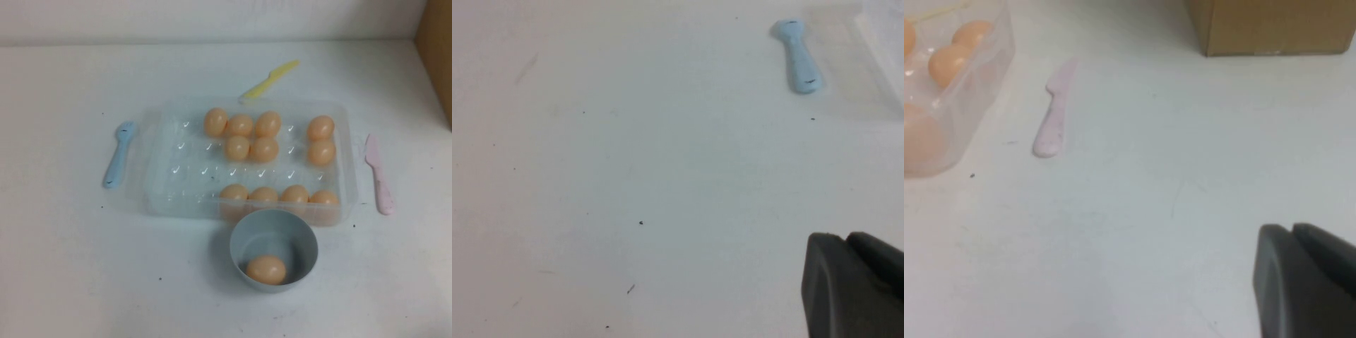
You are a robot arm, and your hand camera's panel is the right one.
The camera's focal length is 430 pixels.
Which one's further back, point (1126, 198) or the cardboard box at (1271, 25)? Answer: cardboard box at (1271, 25)
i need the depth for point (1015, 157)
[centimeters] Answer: 33.7
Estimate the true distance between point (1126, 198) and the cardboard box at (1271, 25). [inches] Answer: 10.0
